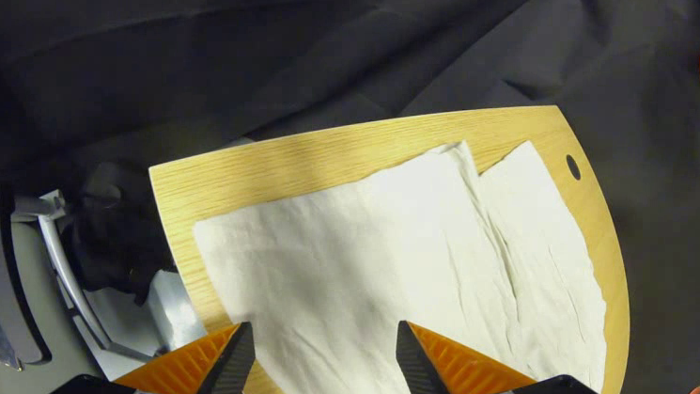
measured depth of the cuffs near 461,161: 0.264 m
dist the cuffs near 461,161 to the spot at 379,258: 0.132 m
distance camera to the spot at 379,258: 0.211 m
depth of the spot at 419,185: 0.240 m
Euclidean distance the spot at 350,111 to the spot at 257,186: 0.614 m
